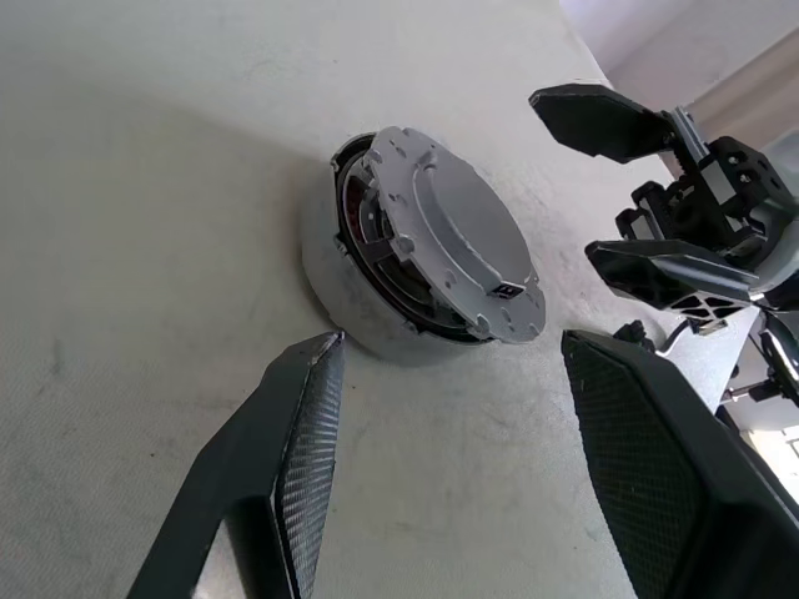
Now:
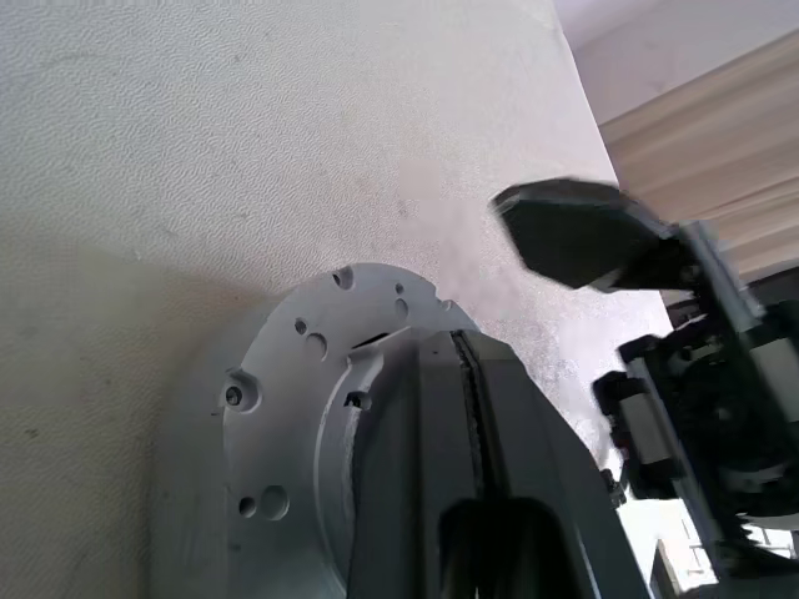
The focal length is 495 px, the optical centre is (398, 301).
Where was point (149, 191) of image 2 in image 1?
[302, 122]
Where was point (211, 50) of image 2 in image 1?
[322, 58]
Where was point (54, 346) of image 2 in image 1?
[273, 181]
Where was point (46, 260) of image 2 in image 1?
[264, 146]
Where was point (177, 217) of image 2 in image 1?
[317, 136]
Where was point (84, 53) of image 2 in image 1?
[265, 60]
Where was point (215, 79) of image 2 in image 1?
[326, 72]
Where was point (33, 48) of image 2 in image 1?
[245, 59]
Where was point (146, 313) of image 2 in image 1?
[309, 176]
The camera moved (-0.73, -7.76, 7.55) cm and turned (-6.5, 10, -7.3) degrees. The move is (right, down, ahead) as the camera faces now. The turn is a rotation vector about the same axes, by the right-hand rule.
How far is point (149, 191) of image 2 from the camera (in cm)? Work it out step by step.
Match in image 1: (302, 122)
Lens distortion: small
Without the rotation = (302, 122) rotated by (6.5, -10, 7.3) degrees = (231, 27)
Shift in y = 27 - 191 = -164 px
Pixels from centre = 27 - 301 = -274 px
Depth = (focal length × move down - pixels from centre × move ahead) / shift = (495 × (-7.76) - (-274) × 7.55) / (-164) = (-3841.2 - (-2068.7)) / (-164) = -1772.5 / (-164) = 10.8 cm
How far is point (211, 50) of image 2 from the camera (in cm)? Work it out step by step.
Match in image 1: (322, 58)
Lens distortion: small
Without the rotation = (322, 58) rotated by (6.5, -10, 7.3) degrees = (261, -42)
Shift in y = -42 - 50 = -92 px
Pixels from centre = -42 - 301 = -343 px
Depth = (focal length × move down - pixels from centre × move ahead) / shift = (495 × (-7.76) - (-343) × 7.55) / (-92) = (-3841.2 - (-2589.65)) / (-92) = -1251.55 / (-92) = 13.6 cm
